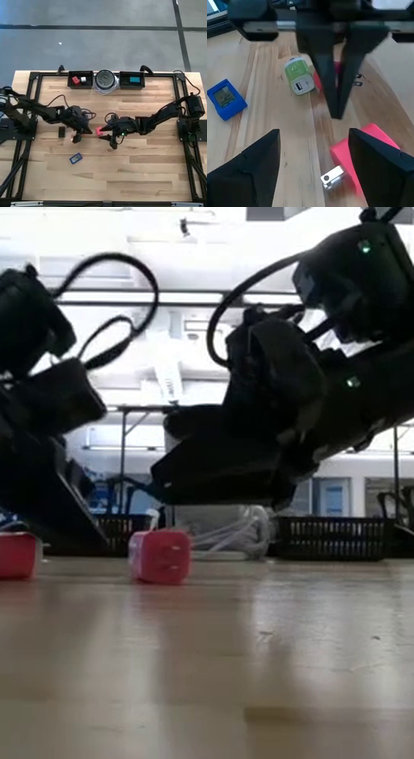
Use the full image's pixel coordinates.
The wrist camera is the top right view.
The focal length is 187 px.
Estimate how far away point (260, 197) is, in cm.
6.7
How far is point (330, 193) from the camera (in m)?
0.143
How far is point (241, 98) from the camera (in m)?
0.229
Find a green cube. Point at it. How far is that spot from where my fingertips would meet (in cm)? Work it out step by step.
Where the fingertips would meet: at (318, 135), depth ≈ 10.9 cm
Green cube: at (298, 75), depth ≈ 20.8 cm
Forward = object depth - fingertip depth = 20.8 - 10.9 = 9.9 cm
Right of the fingertips ≈ -1.3 cm
Down from the fingertips ≈ -5.0 cm
Distance = sqrt(forward^2 + right^2 + down^2) = sqrt(9.9^2 + (-1.3)^2 + (-5.0)^2) = 11.2 cm
